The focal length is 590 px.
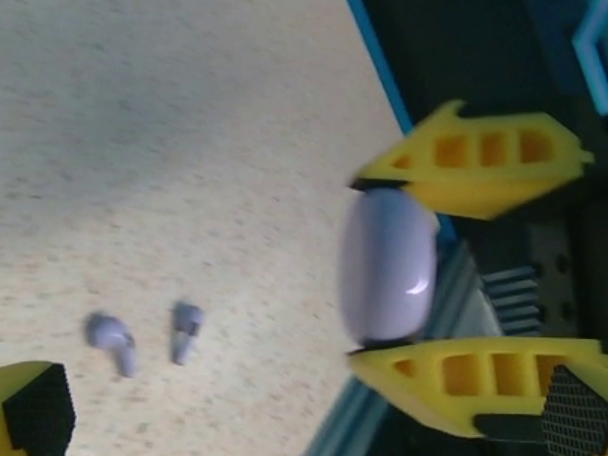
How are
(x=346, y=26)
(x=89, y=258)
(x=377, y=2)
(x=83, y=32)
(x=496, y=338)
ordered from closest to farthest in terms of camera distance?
1. (x=496, y=338)
2. (x=89, y=258)
3. (x=83, y=32)
4. (x=346, y=26)
5. (x=377, y=2)

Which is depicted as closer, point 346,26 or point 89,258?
point 89,258

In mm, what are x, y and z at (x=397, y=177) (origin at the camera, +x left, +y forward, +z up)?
(-27, 172, 15)

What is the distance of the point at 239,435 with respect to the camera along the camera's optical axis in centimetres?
35.4

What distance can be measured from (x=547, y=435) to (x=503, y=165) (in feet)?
0.29

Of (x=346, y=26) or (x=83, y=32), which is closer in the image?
(x=83, y=32)

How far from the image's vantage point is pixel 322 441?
0.42 meters

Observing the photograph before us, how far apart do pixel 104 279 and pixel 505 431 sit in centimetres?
21.4

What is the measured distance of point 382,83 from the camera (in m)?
0.70

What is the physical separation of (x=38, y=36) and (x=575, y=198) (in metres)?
0.27

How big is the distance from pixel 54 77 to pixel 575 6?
0.55 metres

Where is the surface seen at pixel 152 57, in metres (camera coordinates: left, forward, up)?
(0.097, 0.365, 0.109)

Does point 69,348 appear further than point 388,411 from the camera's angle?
No

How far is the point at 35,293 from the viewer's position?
0.27m

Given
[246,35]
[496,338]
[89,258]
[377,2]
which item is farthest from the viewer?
[377,2]

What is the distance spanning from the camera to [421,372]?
160 mm

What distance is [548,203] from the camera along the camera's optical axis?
0.19 meters

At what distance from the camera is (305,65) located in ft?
1.74

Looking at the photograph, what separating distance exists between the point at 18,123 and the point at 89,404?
0.453ft

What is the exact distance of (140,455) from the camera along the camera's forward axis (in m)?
0.30

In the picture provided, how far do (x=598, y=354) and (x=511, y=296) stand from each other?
2.145 feet

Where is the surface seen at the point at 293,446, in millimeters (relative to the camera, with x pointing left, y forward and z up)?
(7, 393, -142)

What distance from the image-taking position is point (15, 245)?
264mm
